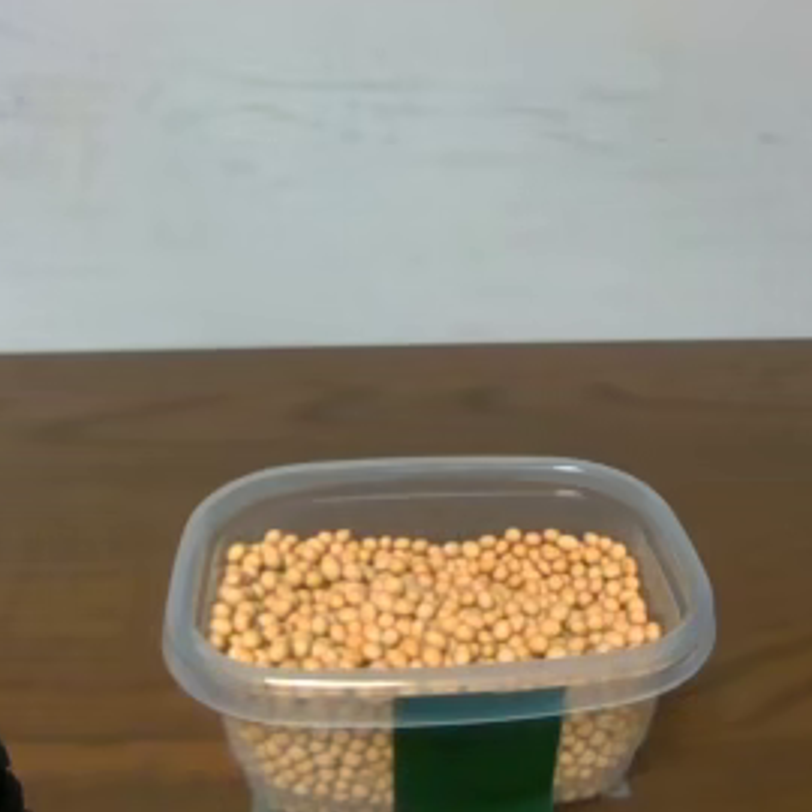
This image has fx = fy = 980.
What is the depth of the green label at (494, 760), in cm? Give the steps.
Physical span: about 4.5 cm
Endpoints: (395, 760), (554, 760)
Span in pixels = 554 - 395 = 159 px
Distance from the camera = focal length * physical span / span in pixels = 980 * 4.5 / 159 = 27.7 cm
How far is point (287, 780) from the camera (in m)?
0.280
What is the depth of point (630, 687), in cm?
26.4
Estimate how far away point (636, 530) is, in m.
0.332
